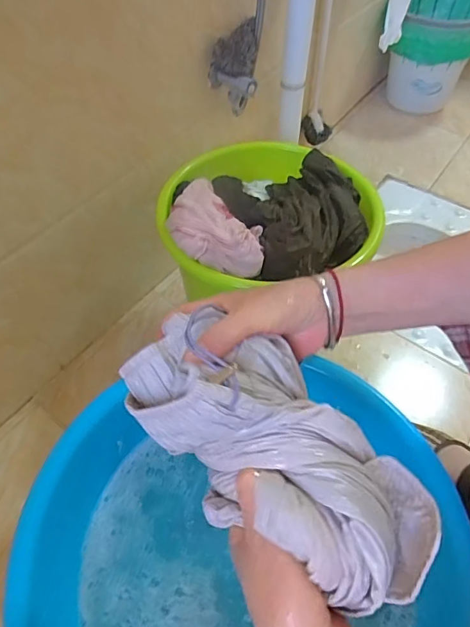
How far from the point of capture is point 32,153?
0.565 meters

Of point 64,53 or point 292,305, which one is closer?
point 292,305

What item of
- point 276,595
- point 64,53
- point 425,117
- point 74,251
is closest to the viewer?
point 276,595

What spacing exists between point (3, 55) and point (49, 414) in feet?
1.802

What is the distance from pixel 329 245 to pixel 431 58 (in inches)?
32.72

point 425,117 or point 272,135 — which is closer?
point 272,135

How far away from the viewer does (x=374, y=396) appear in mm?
637

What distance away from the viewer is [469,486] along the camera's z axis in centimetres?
68.8

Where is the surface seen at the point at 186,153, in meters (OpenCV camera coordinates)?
(-0.085, -0.281, 0.800)

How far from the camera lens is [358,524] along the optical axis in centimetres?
26.7

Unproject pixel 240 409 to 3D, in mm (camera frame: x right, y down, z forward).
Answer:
(3, 57, 289)

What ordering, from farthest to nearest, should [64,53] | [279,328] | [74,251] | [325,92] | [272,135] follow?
[325,92], [272,135], [74,251], [64,53], [279,328]

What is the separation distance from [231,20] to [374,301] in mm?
607

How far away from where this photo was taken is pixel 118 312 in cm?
91.0

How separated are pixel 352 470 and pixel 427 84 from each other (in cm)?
123.2

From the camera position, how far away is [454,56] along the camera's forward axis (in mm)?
1130

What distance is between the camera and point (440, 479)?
59.4cm

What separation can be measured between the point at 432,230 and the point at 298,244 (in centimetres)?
63.9

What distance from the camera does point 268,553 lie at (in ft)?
0.884

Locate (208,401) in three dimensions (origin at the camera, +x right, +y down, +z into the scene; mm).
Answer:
(-16, 51, 279)

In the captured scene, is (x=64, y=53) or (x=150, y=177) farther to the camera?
(x=150, y=177)

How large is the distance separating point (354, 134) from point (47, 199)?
2.981 ft

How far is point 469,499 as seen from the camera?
68.4 centimetres
